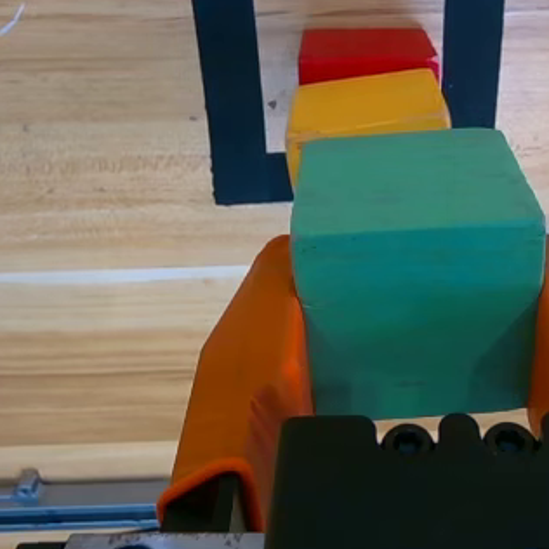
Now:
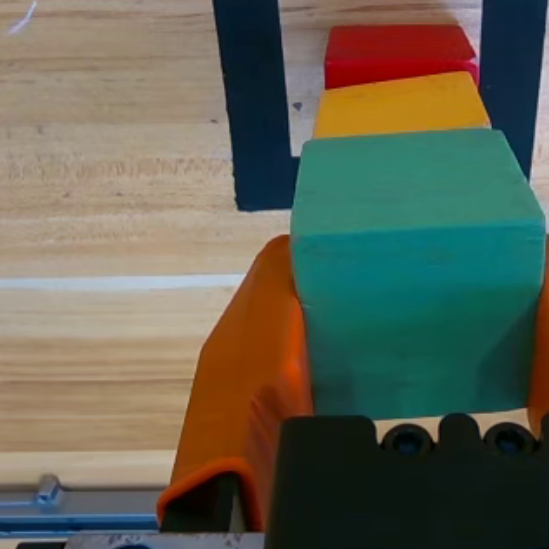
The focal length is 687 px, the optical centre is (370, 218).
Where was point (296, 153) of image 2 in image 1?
[272, 150]
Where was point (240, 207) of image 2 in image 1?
[218, 202]
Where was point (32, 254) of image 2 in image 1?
[15, 249]
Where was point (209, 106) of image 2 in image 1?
[189, 105]
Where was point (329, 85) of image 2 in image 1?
[303, 85]
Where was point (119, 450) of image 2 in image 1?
[98, 443]
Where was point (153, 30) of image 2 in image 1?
[136, 32]
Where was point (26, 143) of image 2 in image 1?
[12, 140]
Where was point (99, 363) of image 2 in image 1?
[80, 356]
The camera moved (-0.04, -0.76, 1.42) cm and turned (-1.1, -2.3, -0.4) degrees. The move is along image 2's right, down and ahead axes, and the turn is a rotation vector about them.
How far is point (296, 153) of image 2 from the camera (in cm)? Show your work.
In image 1: (272, 150)
Lens distortion: small
Without the rotation = (272, 150) rotated by (1.1, 2.3, 0.4) degrees = (300, 136)
Parallax in y = 136 - 153 = -17 px
Pixels from centre = 136 - 218 = -82 px
Depth = (focal length * move down - pixels from centre * move ahead) / parallax = (687 * (-0.76) - (-82) * 1.42) / (-17) = (-522.12 - (-116.44)) / (-17) = -405.68 / (-17) = 23.9 cm
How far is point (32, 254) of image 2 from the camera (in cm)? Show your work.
In image 1: (15, 249)
Lens distortion: small
Without the rotation = (15, 249) rotated by (1.1, 2.3, 0.4) degrees = (49, 233)
Parallax in y = 233 - 254 = -21 px
Pixels from centre = 233 - 218 = 15 px
Depth = (focal length * move down - pixels from centre * move ahead) / parallax = (687 * (-0.76) - 15 * 1.42) / (-21) = (-522.12 - 21.3) / (-21) = -543.42 / (-21) = 25.9 cm
